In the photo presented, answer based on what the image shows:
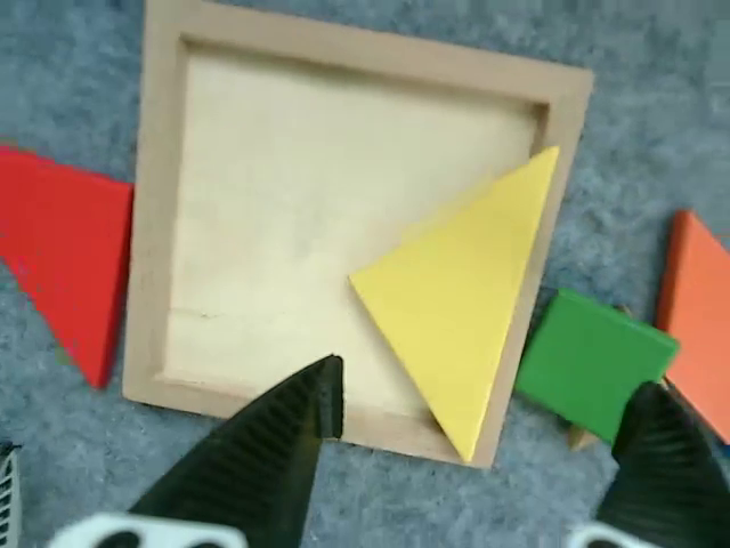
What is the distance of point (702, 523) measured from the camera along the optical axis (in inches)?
2.96

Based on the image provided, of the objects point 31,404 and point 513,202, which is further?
point 31,404

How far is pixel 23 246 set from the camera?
0.16m

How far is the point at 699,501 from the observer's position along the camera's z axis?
3.10 inches

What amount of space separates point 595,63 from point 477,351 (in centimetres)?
8.8

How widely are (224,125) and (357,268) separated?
0.189 ft

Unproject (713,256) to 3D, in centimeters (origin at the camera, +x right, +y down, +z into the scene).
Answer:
(9.5, -0.5, 14.6)

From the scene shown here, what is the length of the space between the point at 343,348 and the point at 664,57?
4.93 inches

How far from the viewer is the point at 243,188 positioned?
6.13 inches

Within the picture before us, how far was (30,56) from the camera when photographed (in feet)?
0.50

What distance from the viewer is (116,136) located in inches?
6.19

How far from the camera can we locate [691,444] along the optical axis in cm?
9.0

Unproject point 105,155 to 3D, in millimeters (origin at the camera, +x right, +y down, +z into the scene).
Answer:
(-84, -36, 159)

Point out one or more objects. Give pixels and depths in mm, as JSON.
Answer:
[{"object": "yellow triangle", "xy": [456, 308], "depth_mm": 153}, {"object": "green square", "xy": [586, 360], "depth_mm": 151}, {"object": "square wooden tray", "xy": [159, 227], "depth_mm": 156}]

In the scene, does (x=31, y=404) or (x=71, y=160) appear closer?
(x=71, y=160)

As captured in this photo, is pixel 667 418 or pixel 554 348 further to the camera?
pixel 554 348

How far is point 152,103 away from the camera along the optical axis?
0.15m

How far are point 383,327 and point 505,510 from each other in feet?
0.27
